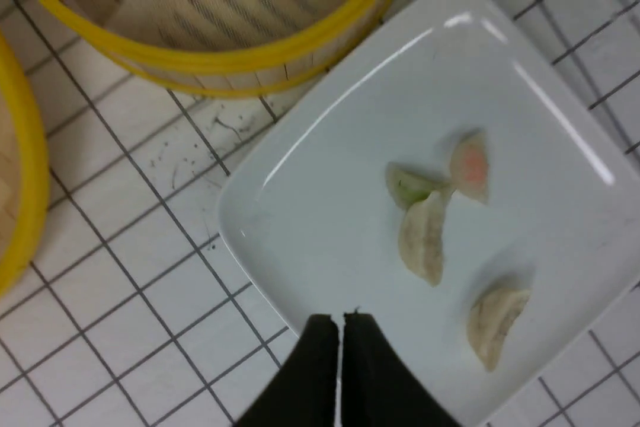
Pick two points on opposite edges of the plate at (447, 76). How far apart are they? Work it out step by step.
Real span ≈ 23.8 cm
Edges: (319, 83), (560, 352)
Span in the image = √((560 − 319)² + (352 − 83)²) = 361 px
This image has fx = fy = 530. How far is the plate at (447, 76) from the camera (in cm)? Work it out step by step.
Distance = focal length × real span / span in the image = 530 × 23.8 / 361 = 34.9 cm
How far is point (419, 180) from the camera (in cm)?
34.9
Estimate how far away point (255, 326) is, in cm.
36.5
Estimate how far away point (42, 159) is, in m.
0.31
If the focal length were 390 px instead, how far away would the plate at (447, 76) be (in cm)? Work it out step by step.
Distance = focal length × real span / span in the image = 390 × 23.8 / 361 = 25.7 cm
